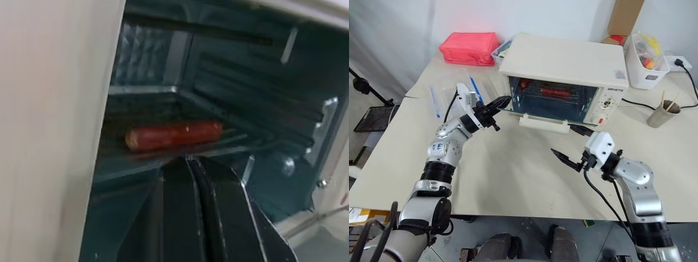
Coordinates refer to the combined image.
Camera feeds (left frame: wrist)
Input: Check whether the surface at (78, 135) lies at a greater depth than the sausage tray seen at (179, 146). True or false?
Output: false
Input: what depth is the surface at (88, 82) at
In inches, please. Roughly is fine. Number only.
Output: 4
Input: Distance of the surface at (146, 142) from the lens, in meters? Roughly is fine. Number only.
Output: 0.30
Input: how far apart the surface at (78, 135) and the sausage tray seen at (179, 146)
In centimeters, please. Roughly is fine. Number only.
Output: 22
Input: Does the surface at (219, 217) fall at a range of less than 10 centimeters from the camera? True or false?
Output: true
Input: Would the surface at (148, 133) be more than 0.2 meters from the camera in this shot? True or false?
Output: true
